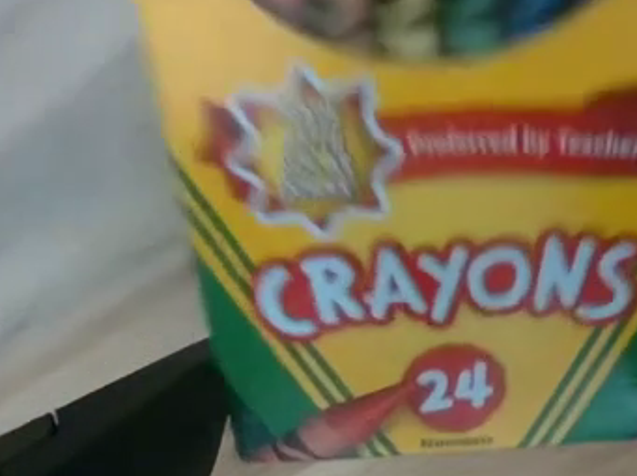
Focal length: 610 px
How much should the claw move across and up or down to aim at the yellow-and-green crayon box @ (438, 73)? -> left by 0.6cm / up by 5.1cm
